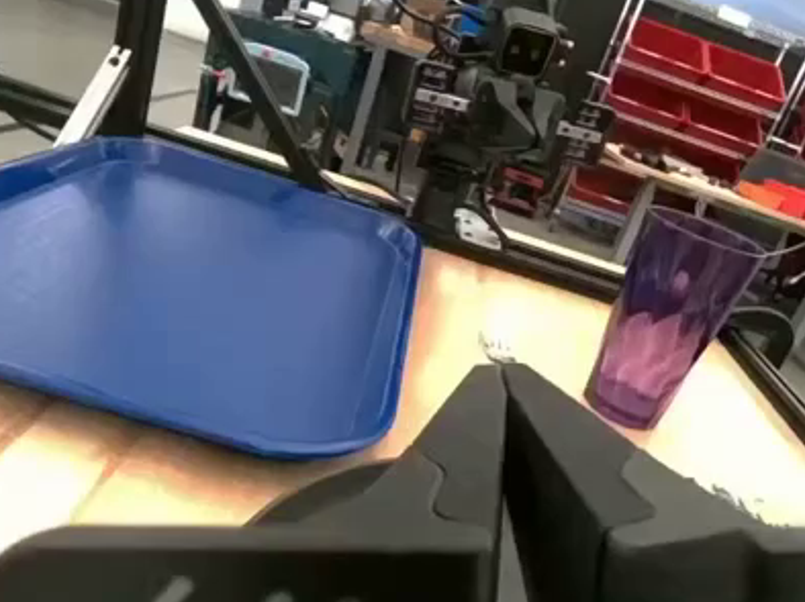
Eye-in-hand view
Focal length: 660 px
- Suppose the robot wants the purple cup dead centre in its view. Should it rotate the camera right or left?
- Right
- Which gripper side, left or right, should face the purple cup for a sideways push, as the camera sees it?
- Right
